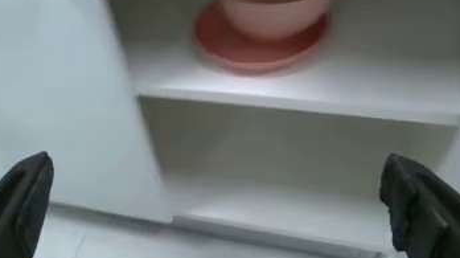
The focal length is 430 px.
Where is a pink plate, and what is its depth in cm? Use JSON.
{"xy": [246, 56], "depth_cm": 50.4}
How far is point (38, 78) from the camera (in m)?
0.53
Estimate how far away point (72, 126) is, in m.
0.59
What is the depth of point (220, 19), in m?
0.55
